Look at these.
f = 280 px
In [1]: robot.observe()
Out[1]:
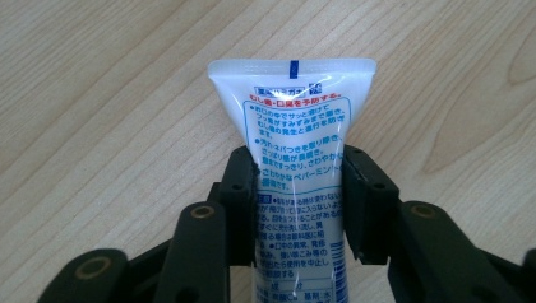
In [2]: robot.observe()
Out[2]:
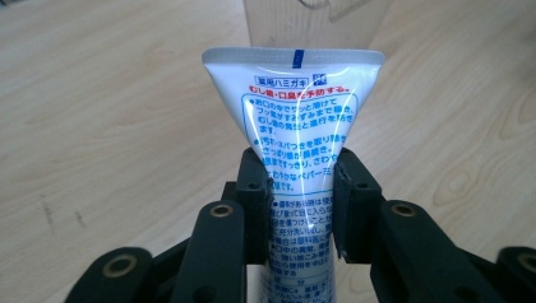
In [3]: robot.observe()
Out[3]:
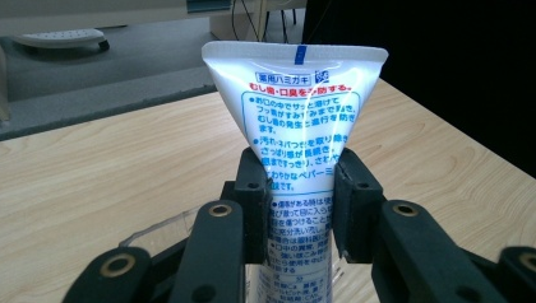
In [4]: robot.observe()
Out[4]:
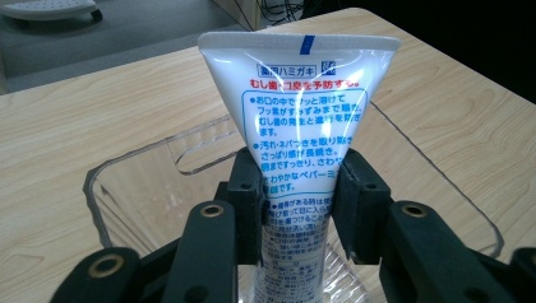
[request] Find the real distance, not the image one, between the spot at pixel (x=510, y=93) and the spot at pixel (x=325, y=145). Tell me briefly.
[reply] ~370mm
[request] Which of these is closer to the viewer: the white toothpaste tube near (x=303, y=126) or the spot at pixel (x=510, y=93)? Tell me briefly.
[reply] The white toothpaste tube near (x=303, y=126).
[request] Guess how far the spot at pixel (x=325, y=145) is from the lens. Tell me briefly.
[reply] The camera is 87mm from the spot at pixel (x=325, y=145).
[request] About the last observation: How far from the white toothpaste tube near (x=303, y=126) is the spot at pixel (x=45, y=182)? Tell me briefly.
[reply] Around 221mm, point to point.
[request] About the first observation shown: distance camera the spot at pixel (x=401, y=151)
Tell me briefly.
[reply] About 124mm from the camera.
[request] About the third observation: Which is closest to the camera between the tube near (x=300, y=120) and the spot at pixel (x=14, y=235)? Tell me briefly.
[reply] The tube near (x=300, y=120), by the look of it.
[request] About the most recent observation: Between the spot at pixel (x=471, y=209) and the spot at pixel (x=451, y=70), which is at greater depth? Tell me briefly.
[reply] the spot at pixel (x=451, y=70)
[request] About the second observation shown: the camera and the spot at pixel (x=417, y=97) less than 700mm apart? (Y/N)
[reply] Y
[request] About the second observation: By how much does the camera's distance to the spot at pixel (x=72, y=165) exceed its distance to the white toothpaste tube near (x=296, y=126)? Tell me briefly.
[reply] My estimate is 155mm.
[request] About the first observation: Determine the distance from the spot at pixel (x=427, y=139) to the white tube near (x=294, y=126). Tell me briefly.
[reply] 75mm
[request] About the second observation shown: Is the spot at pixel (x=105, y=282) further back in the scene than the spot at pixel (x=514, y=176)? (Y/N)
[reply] N
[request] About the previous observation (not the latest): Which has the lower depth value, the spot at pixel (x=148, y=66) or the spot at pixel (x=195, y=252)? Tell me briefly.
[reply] That's the spot at pixel (x=195, y=252).
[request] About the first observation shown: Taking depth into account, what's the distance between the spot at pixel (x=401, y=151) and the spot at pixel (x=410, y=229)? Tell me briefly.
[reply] Estimated: 70mm.
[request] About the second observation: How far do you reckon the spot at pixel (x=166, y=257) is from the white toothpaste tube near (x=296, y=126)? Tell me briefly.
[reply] I'd say 53mm.
